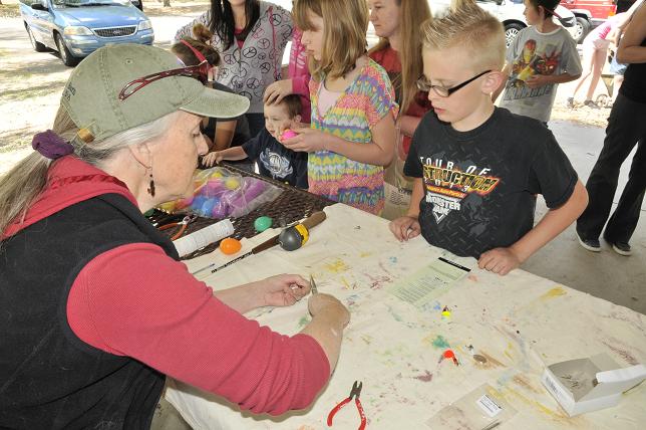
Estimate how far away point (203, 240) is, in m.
1.643
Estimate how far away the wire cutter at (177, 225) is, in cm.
177.1
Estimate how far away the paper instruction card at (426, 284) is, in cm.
138.2
